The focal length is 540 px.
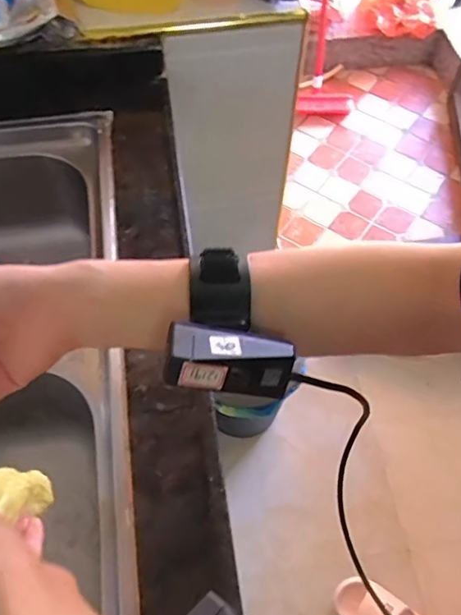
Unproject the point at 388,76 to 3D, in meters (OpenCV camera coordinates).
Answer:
(0.628, -0.916, 2.217)

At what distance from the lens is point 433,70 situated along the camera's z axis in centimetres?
220.8

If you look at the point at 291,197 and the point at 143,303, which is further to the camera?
the point at 291,197

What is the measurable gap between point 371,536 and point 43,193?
97.5 centimetres

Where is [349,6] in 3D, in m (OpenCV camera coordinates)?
(0.444, -1.119, 2.087)

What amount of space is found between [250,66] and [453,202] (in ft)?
4.02

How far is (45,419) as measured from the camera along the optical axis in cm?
64.1

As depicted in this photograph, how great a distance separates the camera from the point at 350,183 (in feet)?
6.16

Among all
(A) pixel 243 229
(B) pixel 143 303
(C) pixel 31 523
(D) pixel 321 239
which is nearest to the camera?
(B) pixel 143 303

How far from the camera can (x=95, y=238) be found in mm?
642

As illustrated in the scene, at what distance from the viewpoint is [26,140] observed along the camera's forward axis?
729 mm

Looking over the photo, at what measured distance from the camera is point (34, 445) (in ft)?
2.05

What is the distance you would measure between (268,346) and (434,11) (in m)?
2.42

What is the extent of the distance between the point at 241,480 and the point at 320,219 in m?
0.97

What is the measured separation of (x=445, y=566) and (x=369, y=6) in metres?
1.94

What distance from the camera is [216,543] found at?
0.45 metres

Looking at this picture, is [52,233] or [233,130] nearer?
[52,233]

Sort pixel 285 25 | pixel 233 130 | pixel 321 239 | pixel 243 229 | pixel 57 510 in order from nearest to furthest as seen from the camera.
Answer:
pixel 57 510, pixel 285 25, pixel 233 130, pixel 243 229, pixel 321 239

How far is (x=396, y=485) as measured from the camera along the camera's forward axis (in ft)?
4.04

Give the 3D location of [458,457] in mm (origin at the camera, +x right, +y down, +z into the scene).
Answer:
(535, 355, 1262)

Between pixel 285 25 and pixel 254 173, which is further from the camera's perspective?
pixel 254 173

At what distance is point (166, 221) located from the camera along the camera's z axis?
0.63 m

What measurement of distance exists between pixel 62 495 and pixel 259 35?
650 millimetres
